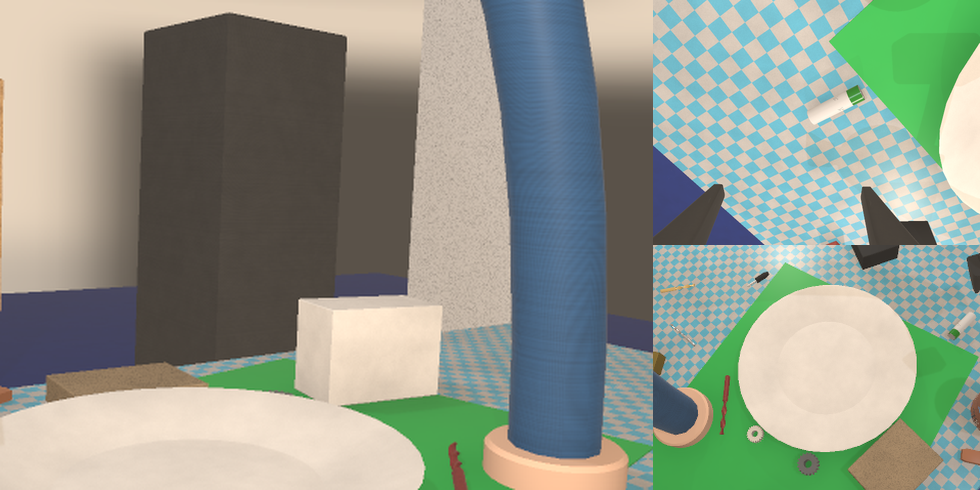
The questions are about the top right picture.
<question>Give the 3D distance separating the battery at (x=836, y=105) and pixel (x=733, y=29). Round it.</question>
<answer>10 cm</answer>
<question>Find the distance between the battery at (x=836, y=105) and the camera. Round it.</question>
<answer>21 cm</answer>
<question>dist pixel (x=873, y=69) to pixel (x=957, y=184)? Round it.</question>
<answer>14 cm</answer>
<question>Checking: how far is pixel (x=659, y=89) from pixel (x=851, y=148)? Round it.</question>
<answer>19 cm</answer>
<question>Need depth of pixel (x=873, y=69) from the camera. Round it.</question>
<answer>21 cm</answer>
